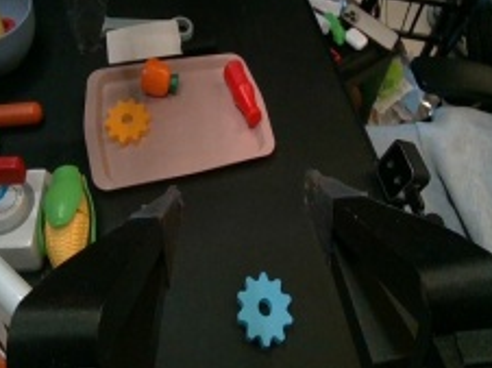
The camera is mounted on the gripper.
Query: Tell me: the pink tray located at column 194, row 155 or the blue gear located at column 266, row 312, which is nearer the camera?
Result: The blue gear
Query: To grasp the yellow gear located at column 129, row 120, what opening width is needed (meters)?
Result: 0.053 meters
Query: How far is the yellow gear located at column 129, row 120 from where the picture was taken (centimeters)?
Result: 43.4 centimeters
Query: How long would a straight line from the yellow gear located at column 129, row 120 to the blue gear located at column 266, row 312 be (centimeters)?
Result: 24.3 centimeters
